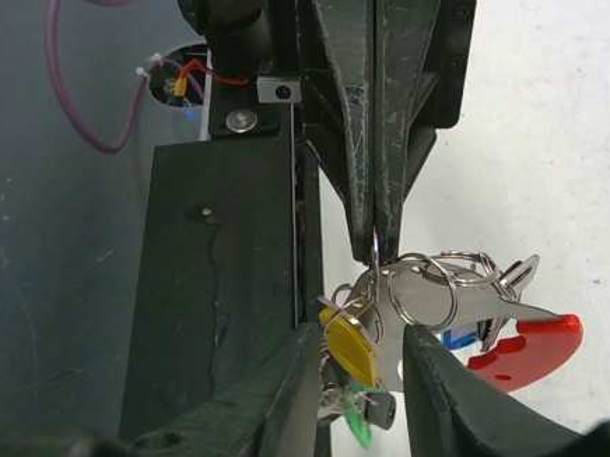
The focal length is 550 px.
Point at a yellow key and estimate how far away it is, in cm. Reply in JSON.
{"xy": [350, 345], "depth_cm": 16.9}
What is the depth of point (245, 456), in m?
0.064
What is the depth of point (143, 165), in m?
0.529
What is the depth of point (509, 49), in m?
0.574
